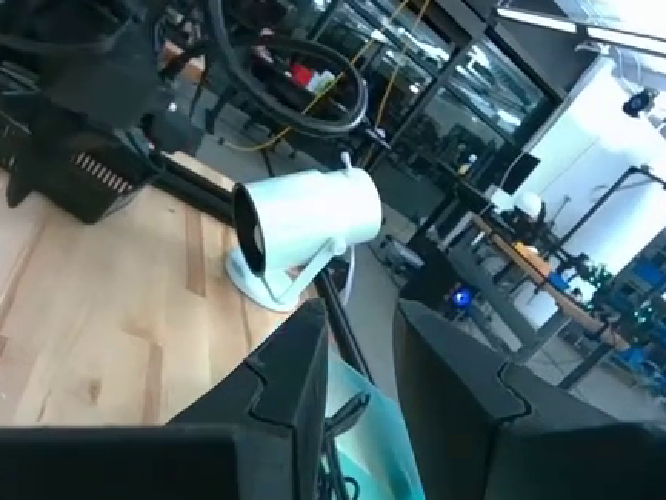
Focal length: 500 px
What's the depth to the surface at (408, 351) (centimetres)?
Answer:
9.6 cm
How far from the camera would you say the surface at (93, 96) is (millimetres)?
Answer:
263 mm
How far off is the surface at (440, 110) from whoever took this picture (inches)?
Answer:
169.6 in
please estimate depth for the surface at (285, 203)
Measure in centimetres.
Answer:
53.2 cm
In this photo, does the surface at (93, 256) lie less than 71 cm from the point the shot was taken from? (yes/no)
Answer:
Yes
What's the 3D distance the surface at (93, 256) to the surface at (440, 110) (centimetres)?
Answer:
420.2 cm
